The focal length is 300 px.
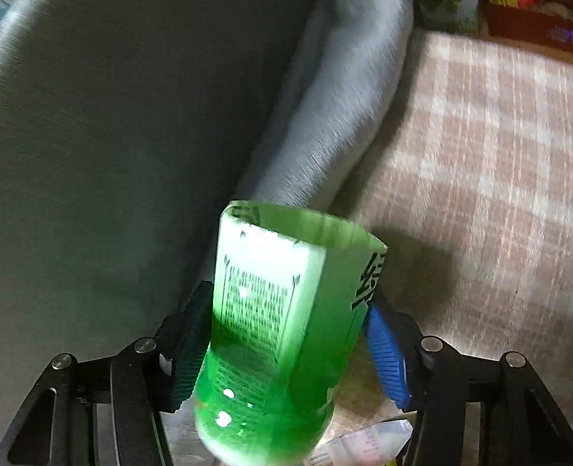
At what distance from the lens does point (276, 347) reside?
0.283 ft

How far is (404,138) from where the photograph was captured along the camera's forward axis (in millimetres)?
209

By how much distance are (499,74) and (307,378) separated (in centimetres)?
25.9

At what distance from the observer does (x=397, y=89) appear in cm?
21.6

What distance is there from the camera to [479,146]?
18.2 centimetres

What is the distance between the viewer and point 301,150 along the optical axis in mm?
196

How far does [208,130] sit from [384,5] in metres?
0.176

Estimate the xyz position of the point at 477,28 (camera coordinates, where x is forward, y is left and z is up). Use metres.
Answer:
(0.389, -0.374, 0.387)

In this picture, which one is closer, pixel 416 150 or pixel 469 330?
pixel 469 330

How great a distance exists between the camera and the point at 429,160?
0.199m

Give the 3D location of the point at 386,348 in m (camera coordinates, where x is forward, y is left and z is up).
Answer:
(0.086, -0.031, -0.037)

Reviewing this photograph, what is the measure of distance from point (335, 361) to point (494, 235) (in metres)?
0.149

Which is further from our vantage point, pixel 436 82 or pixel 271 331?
pixel 436 82

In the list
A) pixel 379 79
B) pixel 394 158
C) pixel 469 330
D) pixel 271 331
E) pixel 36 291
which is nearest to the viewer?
pixel 271 331

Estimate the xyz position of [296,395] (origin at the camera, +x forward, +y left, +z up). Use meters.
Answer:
(0.092, -0.003, -0.056)

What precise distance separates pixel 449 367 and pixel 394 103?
0.209 metres

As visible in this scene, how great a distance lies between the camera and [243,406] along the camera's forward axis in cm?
9.4

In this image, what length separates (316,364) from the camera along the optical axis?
0.092m

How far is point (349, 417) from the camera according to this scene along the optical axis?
174 mm

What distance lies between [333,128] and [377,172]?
0.051 metres

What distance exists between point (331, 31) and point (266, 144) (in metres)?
0.123

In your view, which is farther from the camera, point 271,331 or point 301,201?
point 301,201

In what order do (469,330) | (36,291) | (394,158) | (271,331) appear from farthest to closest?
1. (394,158)
2. (469,330)
3. (36,291)
4. (271,331)
